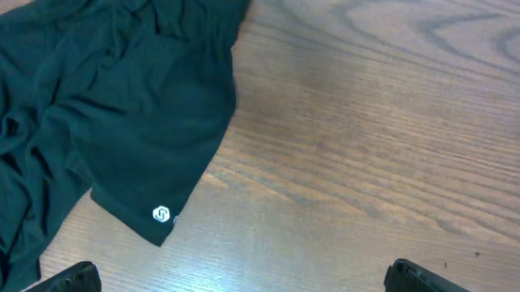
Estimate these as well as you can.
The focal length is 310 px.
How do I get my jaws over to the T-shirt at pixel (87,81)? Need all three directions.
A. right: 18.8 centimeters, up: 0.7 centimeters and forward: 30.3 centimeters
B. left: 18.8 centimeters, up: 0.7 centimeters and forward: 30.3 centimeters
B. left: 18.8 centimeters, up: 0.7 centimeters and forward: 30.3 centimeters
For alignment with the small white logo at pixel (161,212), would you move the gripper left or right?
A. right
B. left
B. left
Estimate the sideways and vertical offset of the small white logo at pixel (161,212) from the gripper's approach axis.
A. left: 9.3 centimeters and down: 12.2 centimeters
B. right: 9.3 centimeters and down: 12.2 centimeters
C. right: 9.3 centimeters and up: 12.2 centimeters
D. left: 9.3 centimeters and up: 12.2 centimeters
A. left: 9.3 centimeters and down: 12.2 centimeters
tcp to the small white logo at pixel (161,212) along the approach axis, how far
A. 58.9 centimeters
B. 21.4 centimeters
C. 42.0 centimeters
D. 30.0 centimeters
B. 21.4 centimeters
